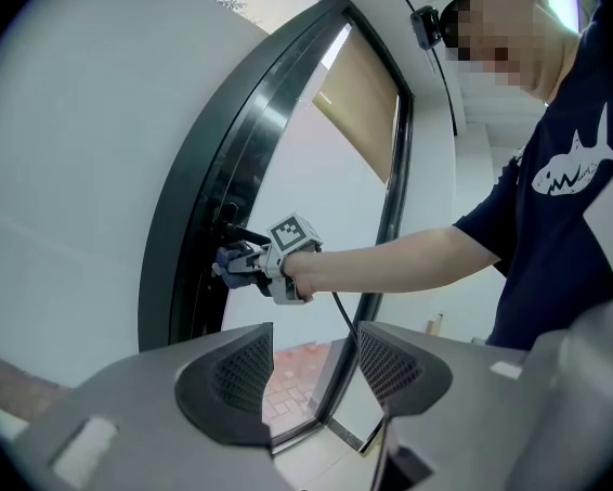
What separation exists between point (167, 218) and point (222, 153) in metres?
0.162

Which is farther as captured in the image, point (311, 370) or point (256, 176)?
point (311, 370)

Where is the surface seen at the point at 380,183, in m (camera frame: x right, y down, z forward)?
(0.398, -0.337, 0.806)

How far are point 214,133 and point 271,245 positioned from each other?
245mm

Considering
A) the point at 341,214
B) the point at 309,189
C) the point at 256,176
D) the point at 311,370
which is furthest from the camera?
the point at 311,370

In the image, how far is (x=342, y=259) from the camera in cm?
27.4

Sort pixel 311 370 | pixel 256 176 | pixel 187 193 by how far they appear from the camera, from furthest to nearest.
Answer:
pixel 311 370, pixel 256 176, pixel 187 193

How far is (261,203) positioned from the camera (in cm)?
41.1

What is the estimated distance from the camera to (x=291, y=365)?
0.650m

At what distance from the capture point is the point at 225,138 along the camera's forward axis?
280 mm

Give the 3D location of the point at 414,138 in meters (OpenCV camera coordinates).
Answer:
(0.750, -0.766, 0.904)

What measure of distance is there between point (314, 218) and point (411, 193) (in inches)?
29.30

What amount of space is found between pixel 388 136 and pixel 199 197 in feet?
3.181

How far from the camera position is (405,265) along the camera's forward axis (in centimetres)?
24.3

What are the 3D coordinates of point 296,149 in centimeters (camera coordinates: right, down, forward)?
(-3.2, -29.0, 45.2)

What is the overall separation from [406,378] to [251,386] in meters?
0.073

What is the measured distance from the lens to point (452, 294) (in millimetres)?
854

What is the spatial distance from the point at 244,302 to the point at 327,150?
1.845 ft

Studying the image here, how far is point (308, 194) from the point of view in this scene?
509 mm

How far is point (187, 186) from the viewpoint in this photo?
9.71 inches

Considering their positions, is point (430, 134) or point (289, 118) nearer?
point (289, 118)

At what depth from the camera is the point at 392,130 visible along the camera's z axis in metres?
0.785

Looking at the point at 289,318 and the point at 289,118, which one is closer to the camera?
the point at 289,118
